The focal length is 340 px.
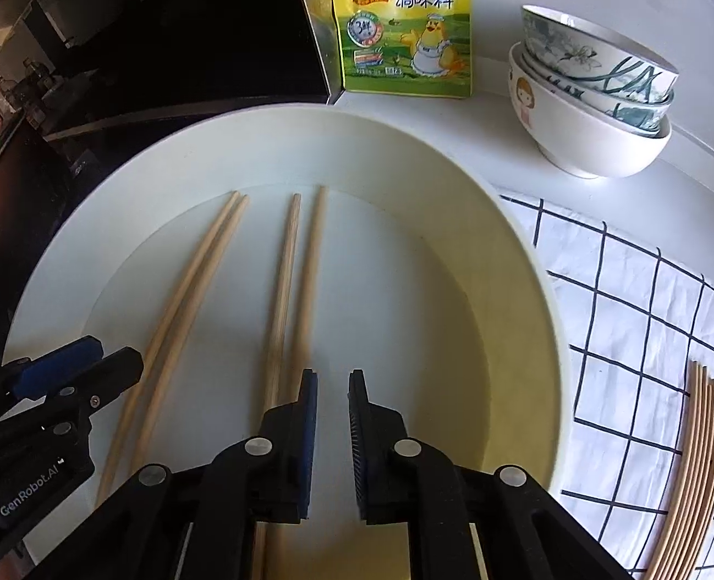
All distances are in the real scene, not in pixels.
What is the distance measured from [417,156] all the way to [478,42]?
0.210m

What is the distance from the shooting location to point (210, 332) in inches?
6.72

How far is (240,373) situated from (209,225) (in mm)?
105

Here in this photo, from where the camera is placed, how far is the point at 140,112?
0.368 metres

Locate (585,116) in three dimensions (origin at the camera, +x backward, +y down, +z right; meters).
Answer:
(-0.149, -0.105, 0.139)

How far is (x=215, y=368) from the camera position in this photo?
0.529 ft

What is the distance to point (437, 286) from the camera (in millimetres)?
166

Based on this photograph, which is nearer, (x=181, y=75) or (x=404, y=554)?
(x=404, y=554)

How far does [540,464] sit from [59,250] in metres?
0.276

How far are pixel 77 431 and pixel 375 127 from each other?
0.570ft

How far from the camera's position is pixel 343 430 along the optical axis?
0.141 m

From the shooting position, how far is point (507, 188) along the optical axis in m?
0.201

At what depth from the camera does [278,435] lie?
83mm

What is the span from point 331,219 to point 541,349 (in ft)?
0.436

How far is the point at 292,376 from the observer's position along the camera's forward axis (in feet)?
0.500

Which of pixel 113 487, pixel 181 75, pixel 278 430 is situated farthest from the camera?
pixel 181 75

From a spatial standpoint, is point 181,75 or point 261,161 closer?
point 261,161

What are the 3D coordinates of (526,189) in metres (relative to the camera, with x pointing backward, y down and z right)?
(-0.221, -0.075, 0.127)

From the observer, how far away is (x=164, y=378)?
0.159 metres

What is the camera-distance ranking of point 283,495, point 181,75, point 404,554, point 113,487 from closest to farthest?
point 283,495 → point 404,554 → point 113,487 → point 181,75

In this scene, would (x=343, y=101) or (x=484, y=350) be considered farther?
(x=343, y=101)

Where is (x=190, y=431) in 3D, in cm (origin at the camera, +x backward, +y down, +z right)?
(-14.7, 7.2, -8.5)

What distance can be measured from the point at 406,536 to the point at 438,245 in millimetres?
139
